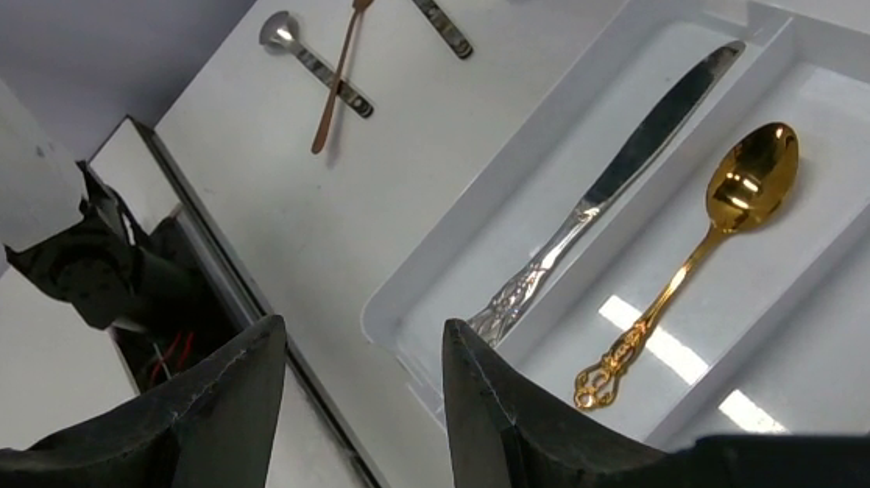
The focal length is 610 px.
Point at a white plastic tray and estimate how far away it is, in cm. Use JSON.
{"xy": [802, 72], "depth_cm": 30.7}
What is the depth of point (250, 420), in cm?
11.4
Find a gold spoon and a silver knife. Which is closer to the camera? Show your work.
Gold spoon: pixel (750, 184), depth ≈ 28.4 cm
Silver knife: pixel (507, 306), depth ≈ 34.8 cm
Comparison: 28.4 < 34.8
Closer to the camera: gold spoon
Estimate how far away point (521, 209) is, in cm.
36.9
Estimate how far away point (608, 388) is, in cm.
30.1
